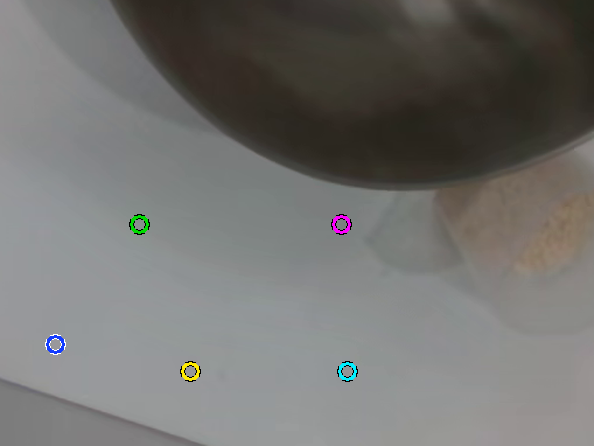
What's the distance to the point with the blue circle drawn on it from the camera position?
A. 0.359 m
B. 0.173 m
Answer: A
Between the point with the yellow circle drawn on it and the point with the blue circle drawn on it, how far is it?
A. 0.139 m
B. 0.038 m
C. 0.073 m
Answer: C
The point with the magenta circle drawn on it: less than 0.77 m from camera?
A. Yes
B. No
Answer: A
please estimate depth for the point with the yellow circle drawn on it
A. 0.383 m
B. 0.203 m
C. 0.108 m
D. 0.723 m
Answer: A
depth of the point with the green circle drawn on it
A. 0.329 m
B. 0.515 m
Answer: A
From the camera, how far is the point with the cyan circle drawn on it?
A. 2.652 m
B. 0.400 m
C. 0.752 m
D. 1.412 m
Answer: B
